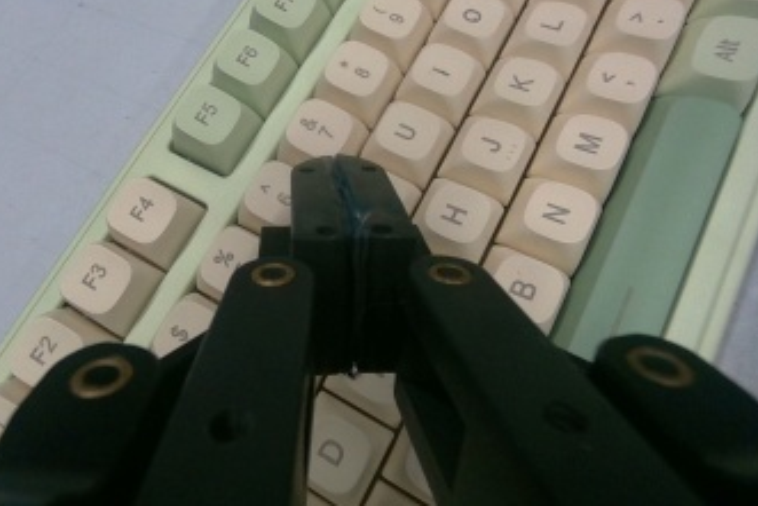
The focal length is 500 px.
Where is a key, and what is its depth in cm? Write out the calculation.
Position in the image: (108, 282)
Edges: (72, 259), (143, 306)
Span in the image = sqrt((143 - 72)**2 + (306 - 259)**2) = 85 px
Real span ~ 1.9 cm
Distance from the camera = focal length * real span / span in the image = 500 * 1.9 / 85 = 11.2 cm
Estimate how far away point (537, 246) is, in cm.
10.5
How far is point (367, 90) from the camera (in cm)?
12.2
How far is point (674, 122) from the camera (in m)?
0.110
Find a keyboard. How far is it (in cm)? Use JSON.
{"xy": [557, 88], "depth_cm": 11.9}
